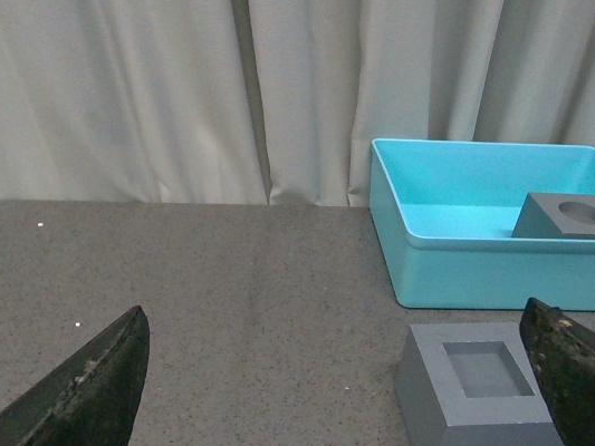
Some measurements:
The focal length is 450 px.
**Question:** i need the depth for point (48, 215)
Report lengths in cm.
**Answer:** 61.9 cm.

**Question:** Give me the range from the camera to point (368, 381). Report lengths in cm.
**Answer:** 40.5 cm.

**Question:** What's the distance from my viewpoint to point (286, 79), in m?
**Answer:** 0.547 m.

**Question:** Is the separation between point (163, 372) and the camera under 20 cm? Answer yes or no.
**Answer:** No.

